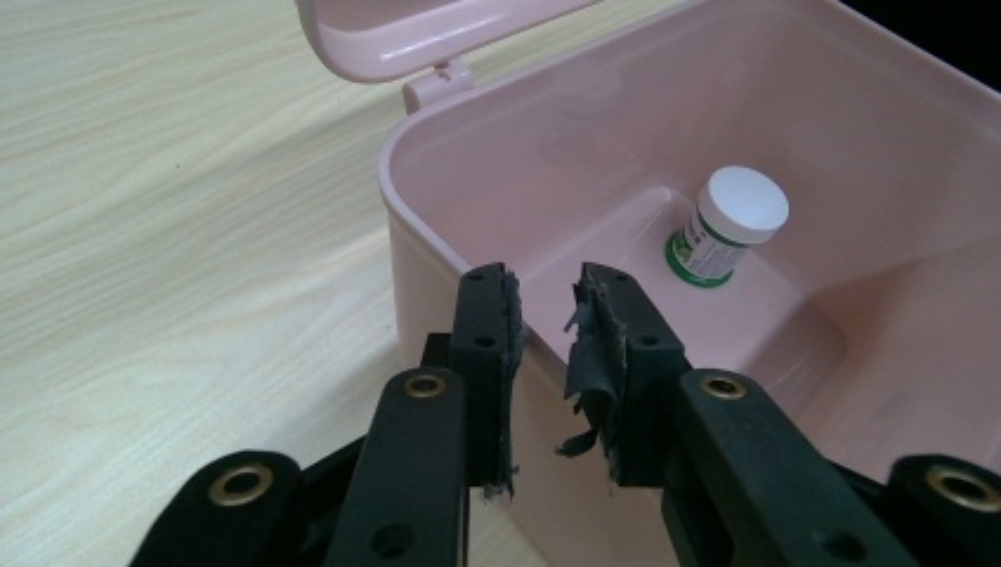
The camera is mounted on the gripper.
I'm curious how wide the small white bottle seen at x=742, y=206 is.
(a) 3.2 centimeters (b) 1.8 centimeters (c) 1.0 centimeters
a
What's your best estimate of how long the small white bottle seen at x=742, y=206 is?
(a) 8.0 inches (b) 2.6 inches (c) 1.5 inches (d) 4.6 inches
b
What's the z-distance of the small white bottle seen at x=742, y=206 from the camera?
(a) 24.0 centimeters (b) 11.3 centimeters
a
